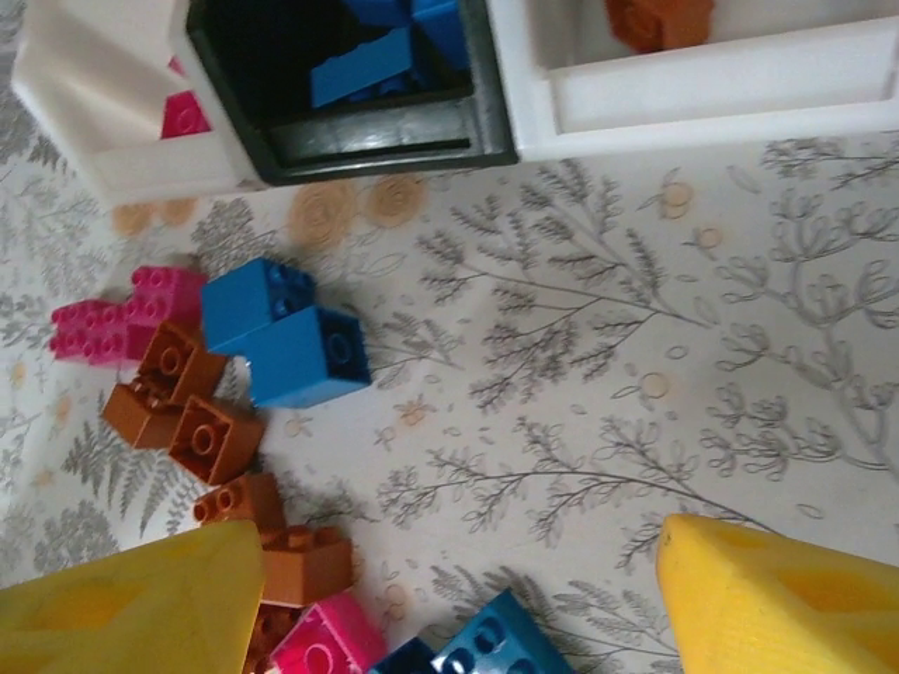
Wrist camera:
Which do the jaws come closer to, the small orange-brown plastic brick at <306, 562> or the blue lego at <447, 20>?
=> the small orange-brown plastic brick
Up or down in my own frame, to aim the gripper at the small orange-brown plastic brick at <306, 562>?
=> down
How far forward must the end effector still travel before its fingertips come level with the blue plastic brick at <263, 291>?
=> 15.1cm
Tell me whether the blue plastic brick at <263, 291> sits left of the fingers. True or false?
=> true
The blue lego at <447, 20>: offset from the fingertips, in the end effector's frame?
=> 0.2cm to the left, then 9.3cm up, then 17.1cm forward
